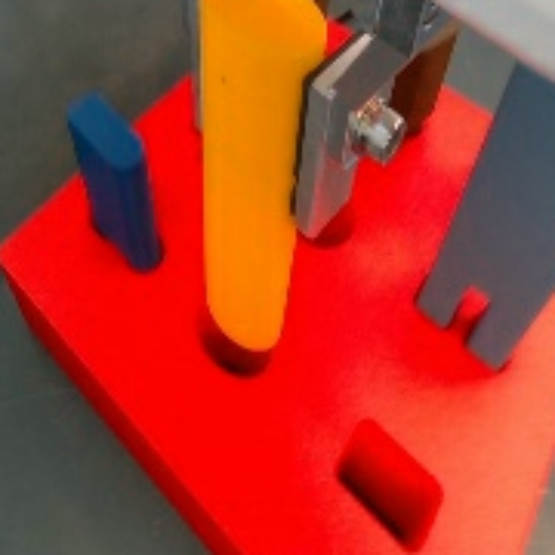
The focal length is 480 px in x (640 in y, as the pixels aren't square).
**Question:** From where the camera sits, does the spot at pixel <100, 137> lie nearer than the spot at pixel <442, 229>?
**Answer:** Yes

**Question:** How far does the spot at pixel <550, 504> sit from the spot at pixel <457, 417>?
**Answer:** 7.9 centimeters

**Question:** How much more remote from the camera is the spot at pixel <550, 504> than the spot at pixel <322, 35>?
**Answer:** 12.6 centimeters

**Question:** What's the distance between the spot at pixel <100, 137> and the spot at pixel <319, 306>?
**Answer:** 10.8 centimeters

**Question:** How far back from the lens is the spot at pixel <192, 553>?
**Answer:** 21.5 centimeters

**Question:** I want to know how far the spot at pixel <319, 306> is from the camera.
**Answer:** 21.9 centimeters

